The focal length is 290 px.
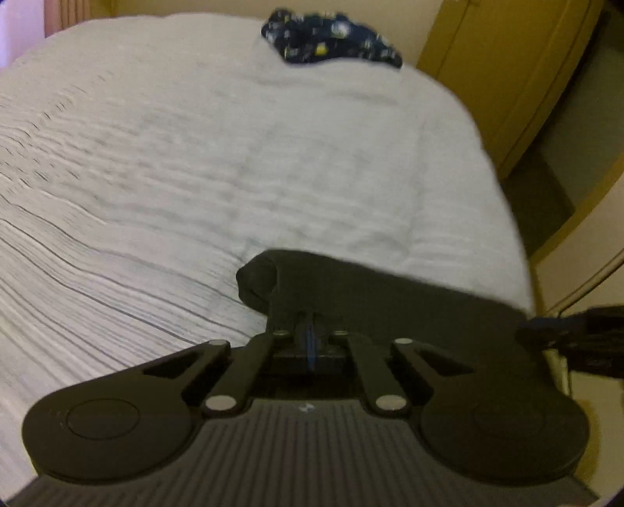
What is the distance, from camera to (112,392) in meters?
0.054

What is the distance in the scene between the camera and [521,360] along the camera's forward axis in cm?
18.1

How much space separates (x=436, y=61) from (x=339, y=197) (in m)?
1.457

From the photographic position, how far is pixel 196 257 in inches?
7.89

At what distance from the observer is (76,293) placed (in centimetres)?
16.2

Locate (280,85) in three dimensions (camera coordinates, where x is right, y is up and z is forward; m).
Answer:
(-0.044, 0.262, 0.411)

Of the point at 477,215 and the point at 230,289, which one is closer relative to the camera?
the point at 230,289

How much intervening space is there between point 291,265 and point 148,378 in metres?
0.132

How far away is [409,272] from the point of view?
0.741 feet

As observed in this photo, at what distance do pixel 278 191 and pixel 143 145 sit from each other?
16.9 cm

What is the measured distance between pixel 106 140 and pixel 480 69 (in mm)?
1618

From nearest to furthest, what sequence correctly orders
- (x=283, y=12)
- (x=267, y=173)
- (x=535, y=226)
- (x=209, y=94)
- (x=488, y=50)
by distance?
(x=267, y=173) → (x=209, y=94) → (x=283, y=12) → (x=488, y=50) → (x=535, y=226)

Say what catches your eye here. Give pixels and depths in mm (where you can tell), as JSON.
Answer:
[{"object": "bed", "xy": [195, 156], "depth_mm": 272}, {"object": "yellow wardrobe", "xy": [499, 59], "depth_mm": 1004}, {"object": "black garment", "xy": [390, 296]}, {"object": "folded navy patterned garment", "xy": [332, 39], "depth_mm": 502}]

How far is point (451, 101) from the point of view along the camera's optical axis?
51.3cm

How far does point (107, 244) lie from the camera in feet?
0.631

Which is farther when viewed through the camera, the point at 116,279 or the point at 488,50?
the point at 488,50

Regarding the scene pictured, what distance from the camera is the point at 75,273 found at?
0.559 ft

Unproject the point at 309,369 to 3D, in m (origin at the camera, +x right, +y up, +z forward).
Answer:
(0.000, -0.044, 0.101)
